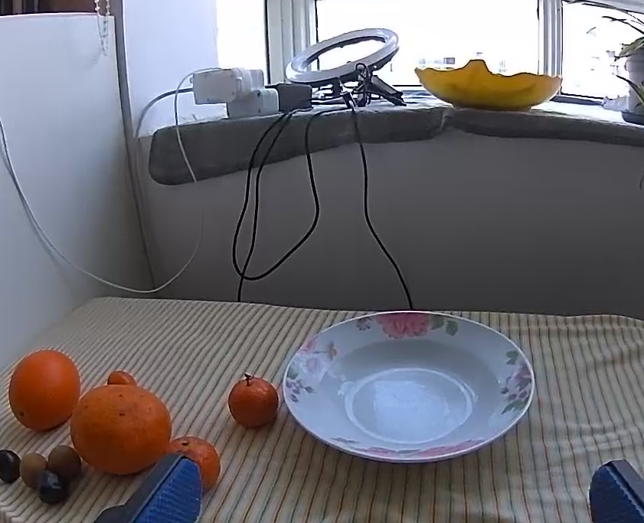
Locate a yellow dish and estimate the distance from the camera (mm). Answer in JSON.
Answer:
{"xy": [489, 86], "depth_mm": 508}

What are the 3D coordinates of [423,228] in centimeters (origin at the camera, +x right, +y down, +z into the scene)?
(12.6, -4.3, 58.8)

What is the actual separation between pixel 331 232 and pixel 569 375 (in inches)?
14.14

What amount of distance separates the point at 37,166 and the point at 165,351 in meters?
0.297

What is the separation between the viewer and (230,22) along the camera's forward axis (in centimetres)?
104.4

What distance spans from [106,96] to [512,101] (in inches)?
21.91

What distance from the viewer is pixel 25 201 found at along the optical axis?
0.492 meters

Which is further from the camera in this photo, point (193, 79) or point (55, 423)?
point (193, 79)

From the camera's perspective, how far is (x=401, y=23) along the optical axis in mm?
1210

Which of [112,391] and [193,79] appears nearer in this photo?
[112,391]

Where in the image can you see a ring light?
[344, 62]

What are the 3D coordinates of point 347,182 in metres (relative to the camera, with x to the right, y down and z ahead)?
(0.030, -0.100, 0.592)

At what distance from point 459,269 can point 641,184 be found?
0.869 ft

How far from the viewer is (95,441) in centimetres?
27.1

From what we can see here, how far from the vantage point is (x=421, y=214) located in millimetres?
582

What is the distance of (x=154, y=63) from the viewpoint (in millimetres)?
700

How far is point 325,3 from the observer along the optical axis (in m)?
1.245

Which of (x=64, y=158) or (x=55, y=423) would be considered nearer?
(x=55, y=423)

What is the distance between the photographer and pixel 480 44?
1174mm
